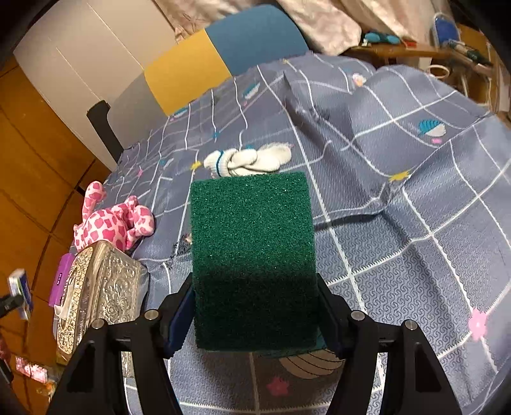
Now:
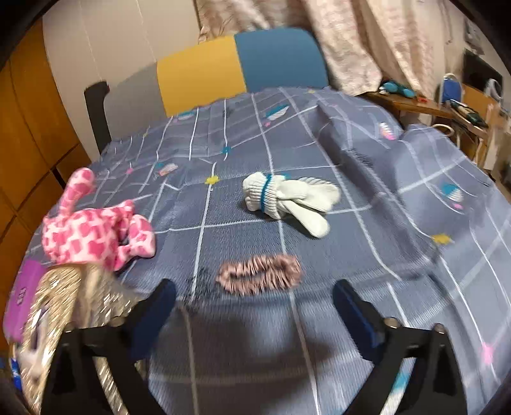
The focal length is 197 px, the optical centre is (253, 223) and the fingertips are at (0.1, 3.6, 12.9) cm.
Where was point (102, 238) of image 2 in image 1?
[112, 227]
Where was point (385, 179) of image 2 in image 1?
[343, 128]
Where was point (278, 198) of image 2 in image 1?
[230, 168]
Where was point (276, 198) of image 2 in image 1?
[227, 168]
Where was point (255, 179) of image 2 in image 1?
[212, 157]
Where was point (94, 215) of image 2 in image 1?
[105, 212]
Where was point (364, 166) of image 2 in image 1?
[320, 120]
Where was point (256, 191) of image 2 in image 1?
[213, 166]
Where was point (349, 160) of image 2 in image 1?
[303, 118]
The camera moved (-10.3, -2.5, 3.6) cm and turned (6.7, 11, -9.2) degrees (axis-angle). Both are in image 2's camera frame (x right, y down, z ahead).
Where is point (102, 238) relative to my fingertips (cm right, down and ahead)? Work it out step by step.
In image 1: (112, 227)
Lens distortion: too large to triangulate
Depth by eye ≈ 18.0 cm
Right of the camera ≈ -17.7 cm
Down from the camera ≈ 1.8 cm
From the fingertips = (right, down, depth) - fingertips = (-17.7, 1.8, 18.0) - (0.1, 3.6, 12.9) = (-17.8, -1.8, 5.1) cm
Between the fingers? no
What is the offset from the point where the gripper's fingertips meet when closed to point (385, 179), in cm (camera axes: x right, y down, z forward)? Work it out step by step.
In image 1: (343, 128)
Lens distortion: too large to triangulate
Depth by eye ≈ 24.6 cm
Right of the camera ≈ 20.3 cm
Down from the camera ≈ -6.7 cm
From the fingertips = (right, down, depth) - fingertips = (20.3, -6.7, 24.6) - (0.1, 3.6, 12.9) = (20.2, -10.3, 11.7) cm
Between the fingers? no
